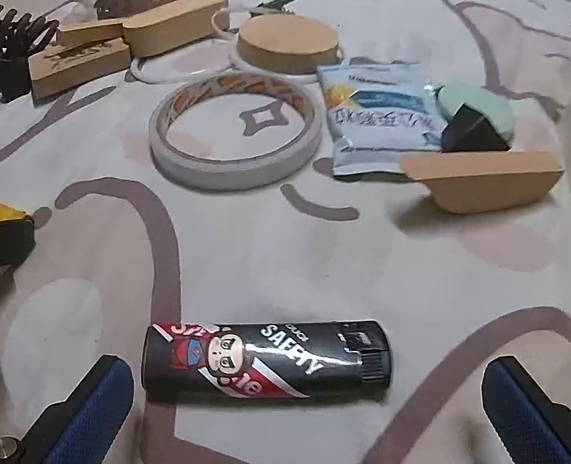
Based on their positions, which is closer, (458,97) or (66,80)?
(458,97)

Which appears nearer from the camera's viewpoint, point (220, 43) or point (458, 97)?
point (458, 97)

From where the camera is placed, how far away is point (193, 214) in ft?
0.57

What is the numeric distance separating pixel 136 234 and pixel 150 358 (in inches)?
2.42

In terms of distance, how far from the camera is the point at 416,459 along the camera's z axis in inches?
4.36

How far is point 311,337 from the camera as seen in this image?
12.8 centimetres

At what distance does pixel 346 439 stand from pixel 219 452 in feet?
0.13

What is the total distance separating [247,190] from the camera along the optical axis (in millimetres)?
182

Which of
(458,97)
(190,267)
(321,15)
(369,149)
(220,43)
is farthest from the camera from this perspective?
(321,15)

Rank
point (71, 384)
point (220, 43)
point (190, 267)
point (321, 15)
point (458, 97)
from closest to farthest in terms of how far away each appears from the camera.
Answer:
point (71, 384)
point (190, 267)
point (458, 97)
point (220, 43)
point (321, 15)

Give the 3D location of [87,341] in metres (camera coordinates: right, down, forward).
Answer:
(-0.073, 0.040, 0.136)

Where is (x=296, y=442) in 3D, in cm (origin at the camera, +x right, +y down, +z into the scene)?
(0.3, 6.5, 11.6)

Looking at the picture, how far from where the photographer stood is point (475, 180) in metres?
0.16

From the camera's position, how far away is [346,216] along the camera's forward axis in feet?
0.57

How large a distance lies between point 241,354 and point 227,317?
0.072 ft

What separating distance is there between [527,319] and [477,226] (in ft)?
0.16

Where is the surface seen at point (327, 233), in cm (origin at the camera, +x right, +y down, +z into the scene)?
(1.7, 0.1, 16.7)

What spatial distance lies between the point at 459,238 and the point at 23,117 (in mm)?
269

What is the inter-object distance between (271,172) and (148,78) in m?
0.13

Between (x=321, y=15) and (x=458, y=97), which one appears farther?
(x=321, y=15)

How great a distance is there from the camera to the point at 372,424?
119 mm

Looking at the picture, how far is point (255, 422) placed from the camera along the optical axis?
0.12 m

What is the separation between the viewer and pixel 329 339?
12.8 centimetres
